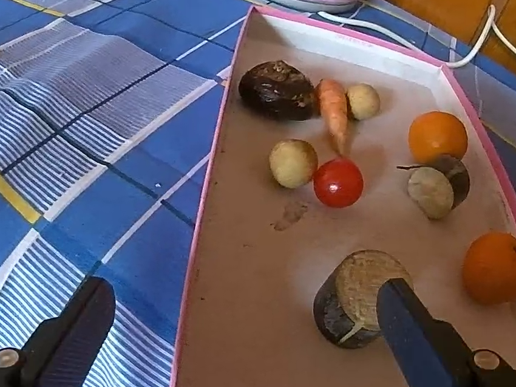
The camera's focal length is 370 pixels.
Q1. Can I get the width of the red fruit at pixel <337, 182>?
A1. Somewhere near 2.6 cm.

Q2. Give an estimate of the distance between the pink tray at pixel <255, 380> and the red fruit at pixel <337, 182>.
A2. Around 10.1 cm.

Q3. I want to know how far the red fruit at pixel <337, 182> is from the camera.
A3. I'd say 18.2 cm.

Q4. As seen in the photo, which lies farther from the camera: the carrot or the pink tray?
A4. the carrot

